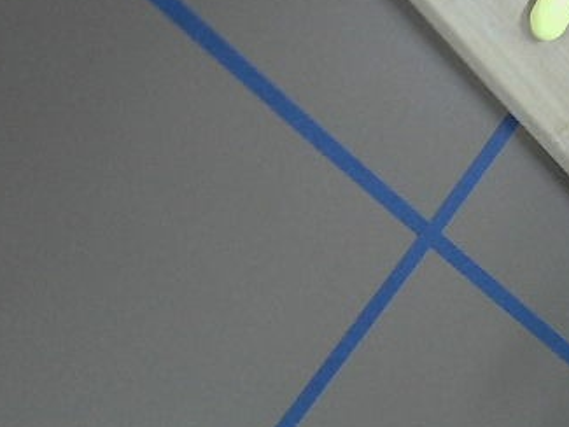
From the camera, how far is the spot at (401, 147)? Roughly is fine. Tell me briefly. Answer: I'd estimate 0.44 meters.
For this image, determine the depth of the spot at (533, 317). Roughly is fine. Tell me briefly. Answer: Approximately 0.48 meters.
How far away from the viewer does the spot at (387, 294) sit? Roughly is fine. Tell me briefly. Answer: About 0.45 meters from the camera.
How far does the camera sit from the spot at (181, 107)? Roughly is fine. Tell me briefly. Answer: It's roughly 0.40 meters from the lens.
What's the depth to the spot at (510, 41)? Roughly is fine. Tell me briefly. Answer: About 0.43 meters from the camera.
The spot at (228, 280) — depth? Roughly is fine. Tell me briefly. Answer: Roughly 0.43 meters.
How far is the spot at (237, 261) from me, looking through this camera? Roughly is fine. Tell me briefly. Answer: I'd say 0.43 meters.
